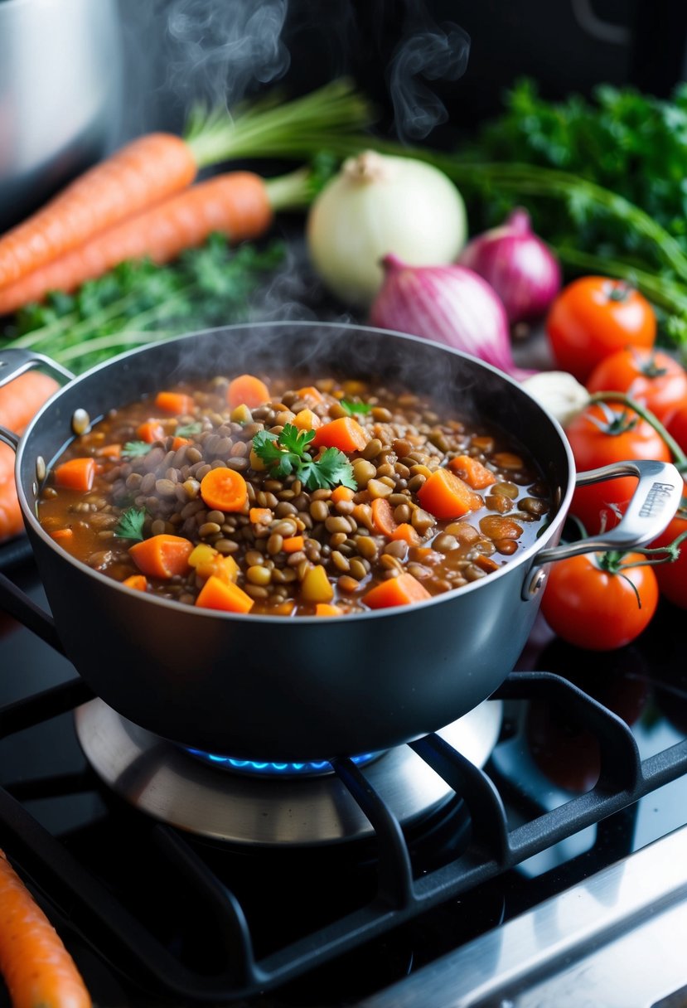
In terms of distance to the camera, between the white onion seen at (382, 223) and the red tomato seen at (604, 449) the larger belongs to the white onion.
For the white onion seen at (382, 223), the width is 8.8 cm.
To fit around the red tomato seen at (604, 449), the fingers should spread 6.0 cm.
